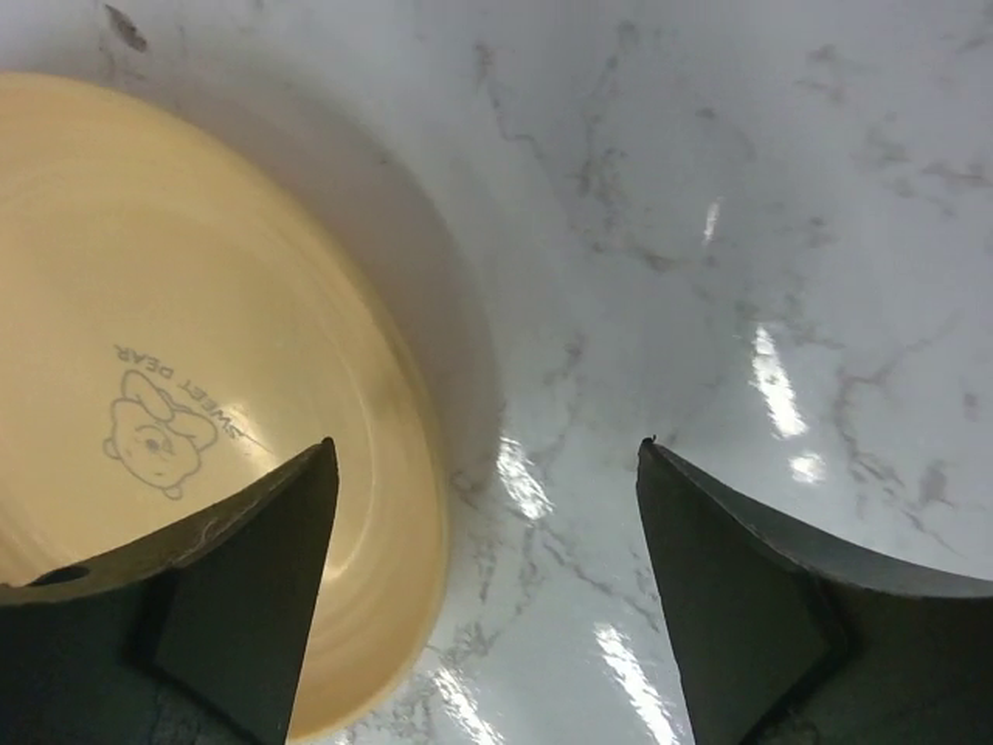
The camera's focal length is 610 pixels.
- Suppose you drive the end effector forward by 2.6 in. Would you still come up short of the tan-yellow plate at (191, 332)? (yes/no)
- no
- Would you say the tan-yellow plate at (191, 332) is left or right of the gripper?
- left
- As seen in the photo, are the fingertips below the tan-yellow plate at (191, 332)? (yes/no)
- yes
